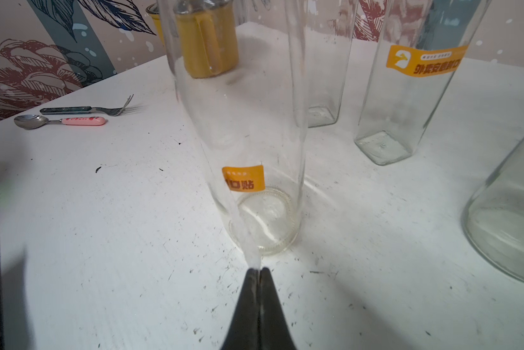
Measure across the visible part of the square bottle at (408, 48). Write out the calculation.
Real size ≈ 7.0 cm
Edges: (380, 35), (455, 72)
Apparent size = √((455 - 380)² + (72 - 35)²) = 84 px
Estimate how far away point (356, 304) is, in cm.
16.4
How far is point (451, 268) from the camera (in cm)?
17.4
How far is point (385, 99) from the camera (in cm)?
20.7
